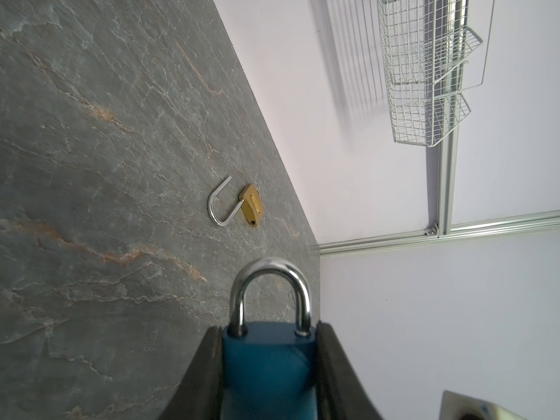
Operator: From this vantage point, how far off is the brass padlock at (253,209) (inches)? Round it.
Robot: 15
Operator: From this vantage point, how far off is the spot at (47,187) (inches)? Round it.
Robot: 6
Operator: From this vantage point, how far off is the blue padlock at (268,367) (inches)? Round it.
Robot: 3
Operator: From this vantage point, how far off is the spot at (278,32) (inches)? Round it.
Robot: 19
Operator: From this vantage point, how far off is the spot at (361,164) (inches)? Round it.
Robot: 26
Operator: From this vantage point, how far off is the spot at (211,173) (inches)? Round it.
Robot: 13
